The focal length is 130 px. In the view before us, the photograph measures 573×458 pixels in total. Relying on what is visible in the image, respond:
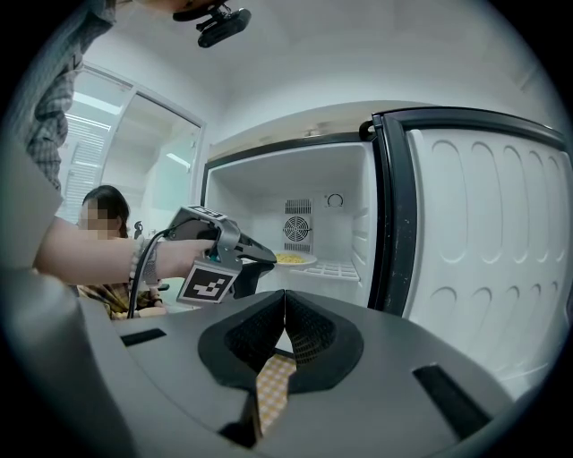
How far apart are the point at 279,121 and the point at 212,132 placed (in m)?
0.951

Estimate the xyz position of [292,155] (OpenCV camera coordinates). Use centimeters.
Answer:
(1.1, -13.6, 24.1)

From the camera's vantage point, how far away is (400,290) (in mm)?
120

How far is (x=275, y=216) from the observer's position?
47.1 centimetres

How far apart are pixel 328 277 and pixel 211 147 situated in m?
1.993

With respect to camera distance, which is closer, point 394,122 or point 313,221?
point 394,122

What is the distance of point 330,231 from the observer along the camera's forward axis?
402 millimetres

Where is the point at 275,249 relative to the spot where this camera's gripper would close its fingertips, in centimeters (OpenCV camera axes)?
(-3.3, 2.8, 36.2)

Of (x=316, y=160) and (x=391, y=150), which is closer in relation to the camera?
(x=391, y=150)

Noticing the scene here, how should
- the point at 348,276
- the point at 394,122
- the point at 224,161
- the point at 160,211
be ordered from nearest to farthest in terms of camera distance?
the point at 394,122 < the point at 348,276 < the point at 224,161 < the point at 160,211

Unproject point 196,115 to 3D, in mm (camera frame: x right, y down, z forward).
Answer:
(-1093, -1339, 1179)

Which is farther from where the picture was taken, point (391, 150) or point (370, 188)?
point (370, 188)

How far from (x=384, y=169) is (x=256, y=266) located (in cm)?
24.3

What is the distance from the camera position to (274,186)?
41.1cm

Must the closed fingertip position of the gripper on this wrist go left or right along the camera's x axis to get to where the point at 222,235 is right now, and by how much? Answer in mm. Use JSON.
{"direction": "left", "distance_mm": 79}

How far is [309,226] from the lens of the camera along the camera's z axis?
0.423 meters

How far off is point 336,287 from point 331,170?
34.2 cm

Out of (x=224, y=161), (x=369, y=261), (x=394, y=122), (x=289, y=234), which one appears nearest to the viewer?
(x=394, y=122)

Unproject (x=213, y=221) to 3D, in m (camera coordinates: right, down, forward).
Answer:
(-0.105, -0.007, 0.180)

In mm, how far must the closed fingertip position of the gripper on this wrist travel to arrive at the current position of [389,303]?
136

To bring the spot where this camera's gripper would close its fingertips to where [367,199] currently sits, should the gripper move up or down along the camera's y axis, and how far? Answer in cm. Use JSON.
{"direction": "up", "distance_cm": 9.6}

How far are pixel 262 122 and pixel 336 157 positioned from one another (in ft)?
4.642

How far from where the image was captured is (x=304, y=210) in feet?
1.429

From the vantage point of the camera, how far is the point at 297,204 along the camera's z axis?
443 mm

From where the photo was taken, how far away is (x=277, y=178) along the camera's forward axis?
34.7cm

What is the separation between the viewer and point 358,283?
0.220m

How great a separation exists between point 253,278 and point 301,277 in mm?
252
